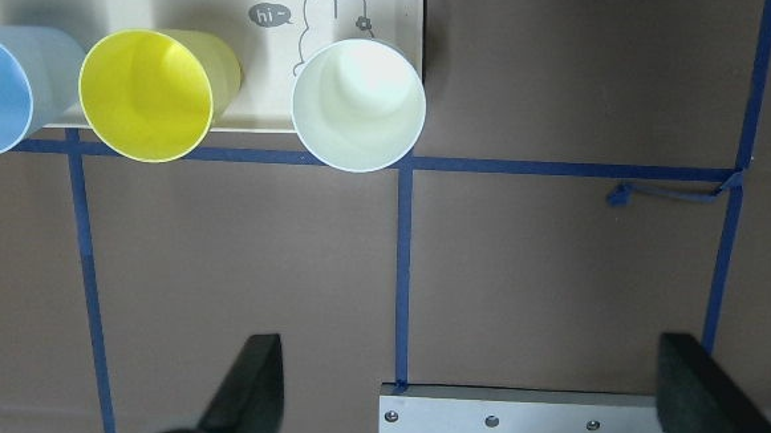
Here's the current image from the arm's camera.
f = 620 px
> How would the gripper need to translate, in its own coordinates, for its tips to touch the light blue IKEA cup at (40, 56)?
Left 24.7 centimeters, up 7.4 centimeters, forward 21.7 centimeters.
